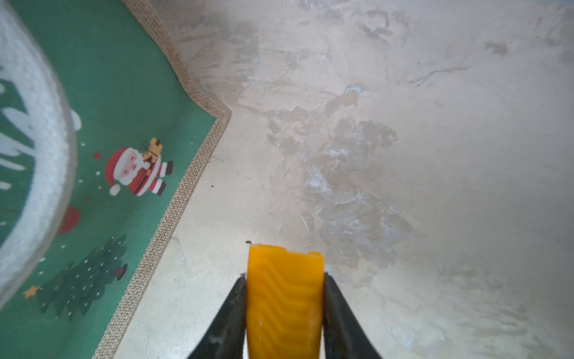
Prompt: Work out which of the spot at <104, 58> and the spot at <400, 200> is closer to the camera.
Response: That would be the spot at <104, 58>.

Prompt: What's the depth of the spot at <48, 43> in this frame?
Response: It's about 8.9 centimeters away.

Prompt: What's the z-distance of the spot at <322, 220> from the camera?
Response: The camera is 18.5 centimeters from the spot at <322, 220>.

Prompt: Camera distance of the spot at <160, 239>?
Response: About 18.2 centimeters from the camera.

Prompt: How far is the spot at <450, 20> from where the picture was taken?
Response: It's 23.0 centimeters away.

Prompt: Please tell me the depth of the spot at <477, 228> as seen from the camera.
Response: Estimated at 17.9 centimeters.

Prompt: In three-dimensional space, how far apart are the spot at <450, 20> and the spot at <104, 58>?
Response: The distance is about 33.1 centimeters.

